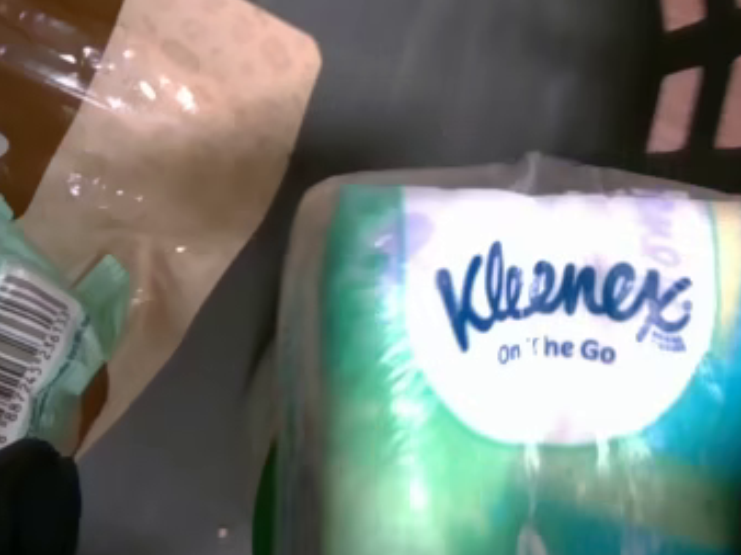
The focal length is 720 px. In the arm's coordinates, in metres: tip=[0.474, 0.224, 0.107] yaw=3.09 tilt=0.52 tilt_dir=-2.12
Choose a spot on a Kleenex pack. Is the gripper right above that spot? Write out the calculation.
Kleenex pack: pixel (520, 319)
Going straight down, the gripper lands at: (405, 482)
Error right in the image ≈ 0.003 m
Error up in the image ≈ 0.026 m
Image right, in the arm's axes = (cos(yaw), sin(yaw)) = (cos(3.09), sin(3.09)) = (-0.999, 0.052)
Image up, in the arm's axes = (-sin(yaw), cos(yaw)) = (-0.052, -0.999)
Move = error right · image right + error up · image up = 0.003 · (-0.999, 0.052) + 0.026 · (-0.052, -0.999) = (-0.004, -0.026) m
Goal = tip + move = (0.474, 0.224) + (-0.004, -0.026) = (0.470, 0.198) m
Distance to move = √((-0.004)² + (-0.026)²) = 0.026 m
Lined up (within 0.02 m)? 0.026 ≥ 0.02, so no
